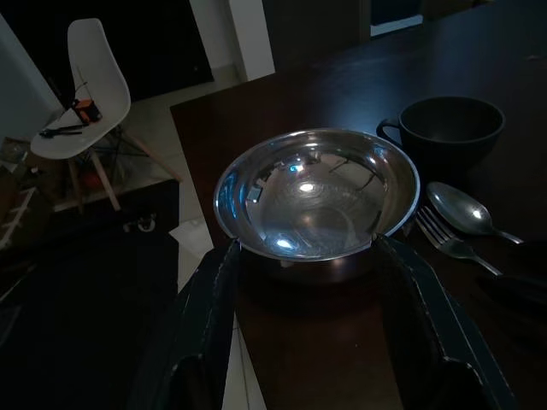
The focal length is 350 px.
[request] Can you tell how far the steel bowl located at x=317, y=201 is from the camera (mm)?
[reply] 361
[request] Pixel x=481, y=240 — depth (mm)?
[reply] 312
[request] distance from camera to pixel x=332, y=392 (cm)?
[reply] 24.1
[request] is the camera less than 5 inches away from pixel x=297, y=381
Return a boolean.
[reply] false
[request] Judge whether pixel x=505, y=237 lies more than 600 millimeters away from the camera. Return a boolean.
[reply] false
